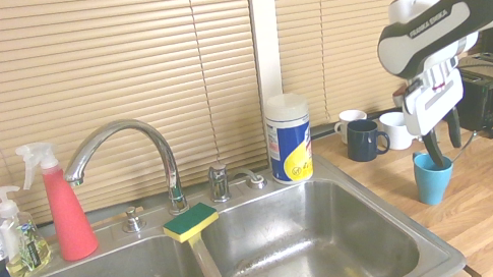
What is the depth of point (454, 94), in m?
0.864
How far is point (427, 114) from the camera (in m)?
0.789
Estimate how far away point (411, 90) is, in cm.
77.6
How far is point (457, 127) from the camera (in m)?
0.882
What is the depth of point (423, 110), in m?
0.780
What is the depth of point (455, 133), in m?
0.888
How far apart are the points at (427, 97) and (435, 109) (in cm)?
3.7
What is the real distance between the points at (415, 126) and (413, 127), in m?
0.005
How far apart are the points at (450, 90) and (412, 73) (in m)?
0.222
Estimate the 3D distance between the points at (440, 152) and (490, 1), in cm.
39.0
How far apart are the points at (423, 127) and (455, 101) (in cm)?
14.3
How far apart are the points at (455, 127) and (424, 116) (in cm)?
14.3
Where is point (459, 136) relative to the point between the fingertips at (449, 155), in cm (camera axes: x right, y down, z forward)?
2.6, -3.9, 1.1
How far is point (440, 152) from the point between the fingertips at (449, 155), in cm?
5.9
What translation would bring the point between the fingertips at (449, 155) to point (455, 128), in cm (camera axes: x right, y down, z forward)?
1.6, -5.7, 0.7
